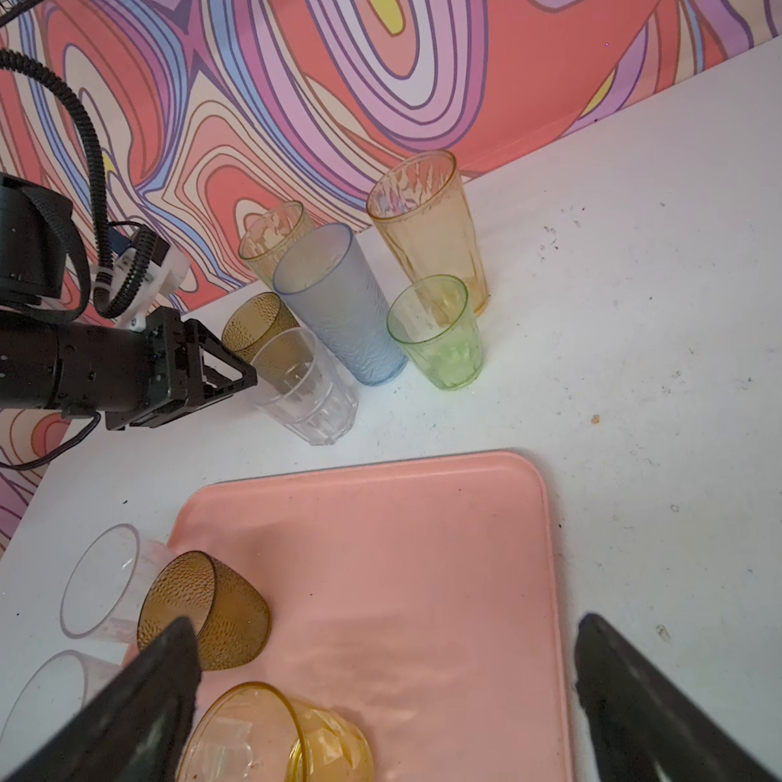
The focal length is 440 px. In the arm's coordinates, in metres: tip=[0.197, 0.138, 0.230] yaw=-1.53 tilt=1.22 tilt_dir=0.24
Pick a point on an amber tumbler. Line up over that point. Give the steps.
Amber tumbler: at (432, 226)
Where the gripper would land: (556, 726)
Error right in the picture ≈ 0.001 m
Error up in the picture ≈ 0.301 m
Picture right, in the arm's axes = (cos(yaw), sin(yaw)) = (cos(-1.53), sin(-1.53)) = (0.041, -0.999)
Picture up, in the arm's axes = (-sin(yaw), cos(yaw)) = (0.999, 0.041)
Move = error right · picture right + error up · picture up = 0.001 · (0.041, -0.999) + 0.301 · (0.999, 0.041) = (0.301, 0.011) m
Goal = tip + move = (0.197, 0.138) + (0.301, 0.011) = (0.498, 0.149) m
Distance to move = √(0.301² + 0.011²) = 0.301 m
Lined up to begin with (within 0.02 m)? 0.301 ≥ 0.02, so no
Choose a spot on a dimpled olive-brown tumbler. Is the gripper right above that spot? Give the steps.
Dimpled olive-brown tumbler: at (197, 590)
Where the gripper would land: (556, 726)
Error right in the picture ≈ -0.216 m
Error up in the picture ≈ 0.078 m
Picture right, in the arm's axes = (cos(yaw), sin(yaw)) = (cos(-1.53), sin(-1.53)) = (0.041, -0.999)
Picture up, in the arm's axes = (-sin(yaw), cos(yaw)) = (0.999, 0.041)
Move = error right · picture right + error up · picture up = -0.216 · (0.041, -0.999) + 0.078 · (0.999, 0.041) = (0.069, 0.219) m
Goal = tip + move = (0.197, 0.138) + (0.069, 0.219) = (0.266, 0.357) m
Distance to move = √(0.069² + 0.219²) = 0.230 m
Lined up (within 0.02 m)? 0.230 ≥ 0.02, so no
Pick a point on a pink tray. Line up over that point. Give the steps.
Pink tray: at (397, 560)
Where the gripper would land: (556, 726)
Error right in the picture ≈ -0.094 m
Error up in the picture ≈ 0.102 m
Picture right, in the arm's axes = (cos(yaw), sin(yaw)) = (cos(-1.53), sin(-1.53)) = (0.041, -0.999)
Picture up, in the arm's axes = (-sin(yaw), cos(yaw)) = (0.999, 0.041)
Move = error right · picture right + error up · picture up = -0.094 · (0.041, -0.999) + 0.102 · (0.999, 0.041) = (0.098, 0.098) m
Goal = tip + move = (0.197, 0.138) + (0.098, 0.098) = (0.295, 0.236) m
Distance to move = √(0.098² + 0.098²) = 0.139 m
Lined up to begin with (within 0.02 m)? 0.139 ≥ 0.02, so no
